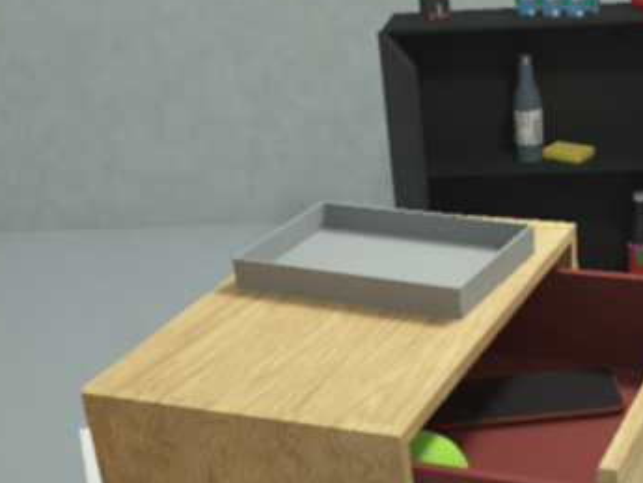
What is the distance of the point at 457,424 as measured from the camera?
968mm

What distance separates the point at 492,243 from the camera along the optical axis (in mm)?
1004

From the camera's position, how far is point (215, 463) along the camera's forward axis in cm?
82.4

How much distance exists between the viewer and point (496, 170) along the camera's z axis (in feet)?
9.062

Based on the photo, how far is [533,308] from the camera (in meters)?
1.053

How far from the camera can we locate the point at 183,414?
821 millimetres

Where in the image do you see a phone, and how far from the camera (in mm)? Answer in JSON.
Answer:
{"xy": [530, 400], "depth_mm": 987}

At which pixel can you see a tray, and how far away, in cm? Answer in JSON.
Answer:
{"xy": [388, 256], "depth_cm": 100.9}

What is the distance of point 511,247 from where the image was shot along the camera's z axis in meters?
0.948
